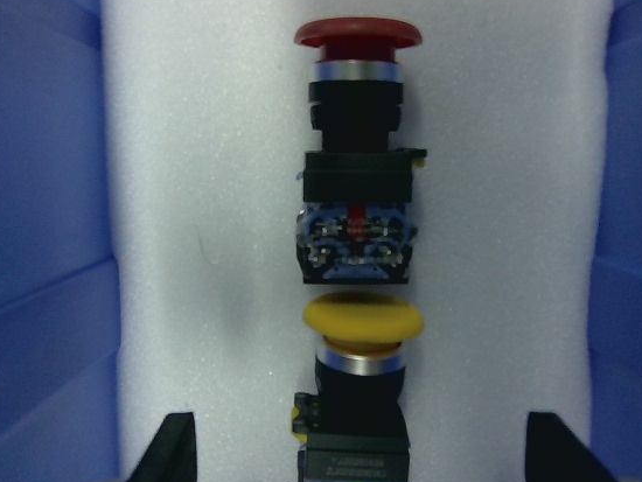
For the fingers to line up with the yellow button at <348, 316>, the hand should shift 0.2 in to the left.
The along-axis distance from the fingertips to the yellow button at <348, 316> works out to 0.6 in.
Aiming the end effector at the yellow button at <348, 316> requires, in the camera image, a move up.
